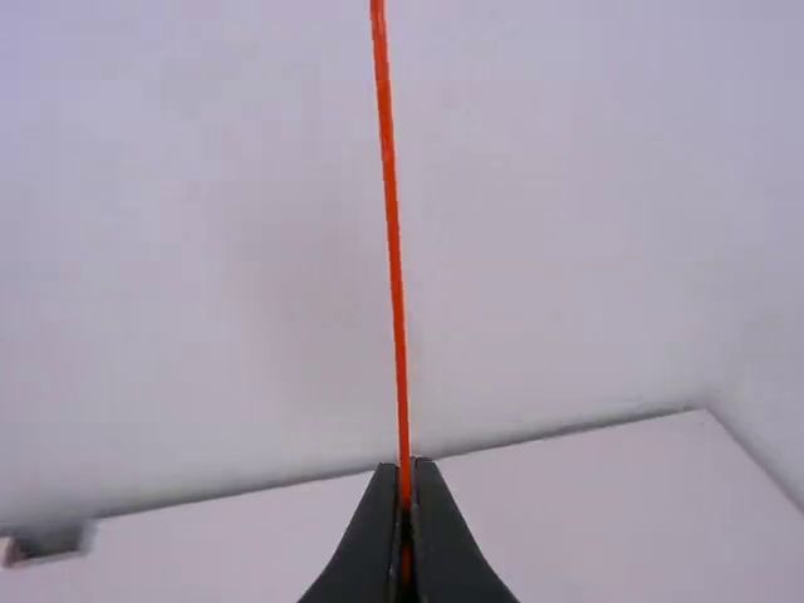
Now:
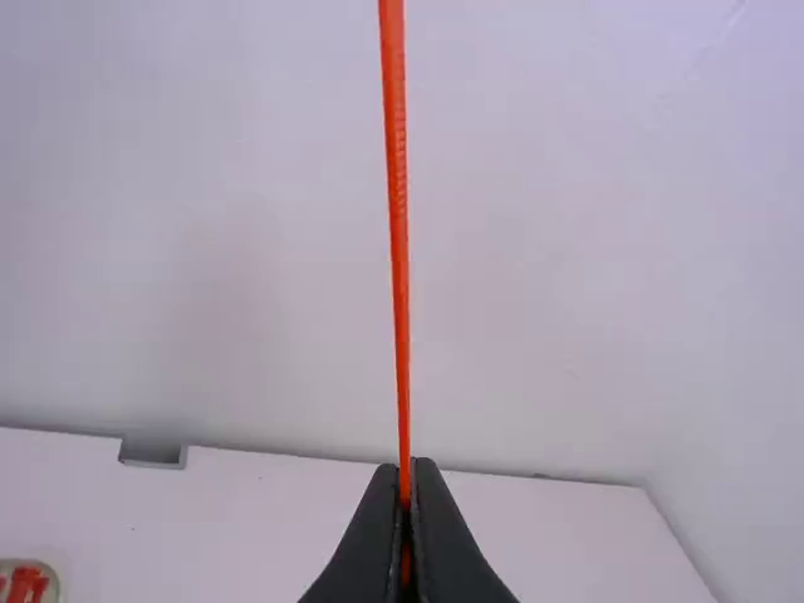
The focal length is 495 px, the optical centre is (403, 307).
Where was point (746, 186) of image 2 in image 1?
out of view
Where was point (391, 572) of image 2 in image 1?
on the gripper
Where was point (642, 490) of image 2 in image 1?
[705, 411]
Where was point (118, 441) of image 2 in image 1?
[5, 540]
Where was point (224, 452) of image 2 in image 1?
[141, 515]
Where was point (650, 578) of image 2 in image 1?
[722, 529]
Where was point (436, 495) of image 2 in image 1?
on the gripper
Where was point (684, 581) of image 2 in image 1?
[772, 520]
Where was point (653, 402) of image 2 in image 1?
[686, 310]
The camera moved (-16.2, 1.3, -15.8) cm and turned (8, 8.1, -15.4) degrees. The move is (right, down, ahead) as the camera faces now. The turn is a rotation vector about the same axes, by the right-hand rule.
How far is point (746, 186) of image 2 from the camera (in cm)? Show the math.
Same point in image 1: out of view, so can't triangulate
Estimated depth ≈ 53.0 cm
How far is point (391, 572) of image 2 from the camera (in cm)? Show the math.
Same point in image 1: it moves with the camera, so can't triangulate
Estimated depth ≈ 5.8 cm
